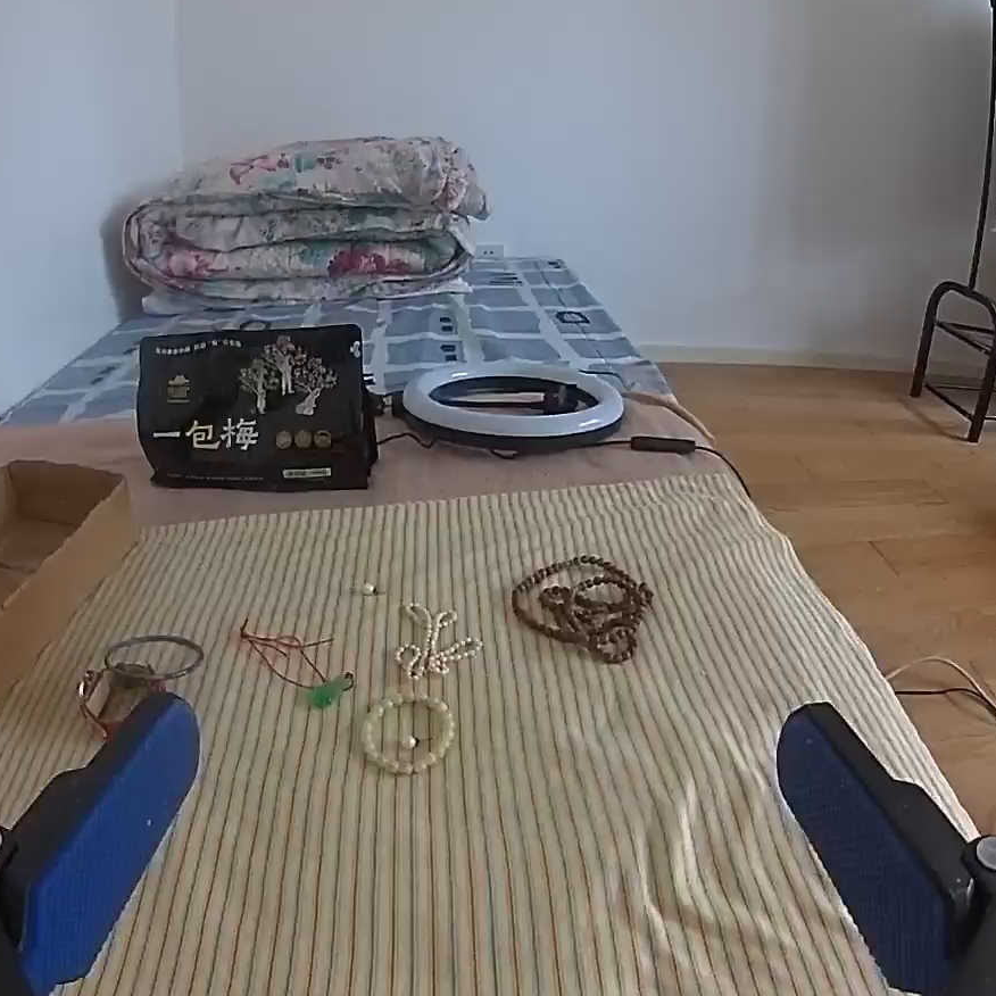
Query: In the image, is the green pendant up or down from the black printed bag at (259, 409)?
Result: down
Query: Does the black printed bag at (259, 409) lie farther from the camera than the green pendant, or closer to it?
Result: farther
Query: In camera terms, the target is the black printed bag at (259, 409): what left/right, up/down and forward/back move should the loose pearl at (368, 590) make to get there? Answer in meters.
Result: left: 0.128 m / up: 0.153 m / forward: 0.128 m
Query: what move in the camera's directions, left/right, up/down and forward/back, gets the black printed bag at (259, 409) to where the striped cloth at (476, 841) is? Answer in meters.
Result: right: 0.210 m / down: 0.261 m / back: 0.312 m
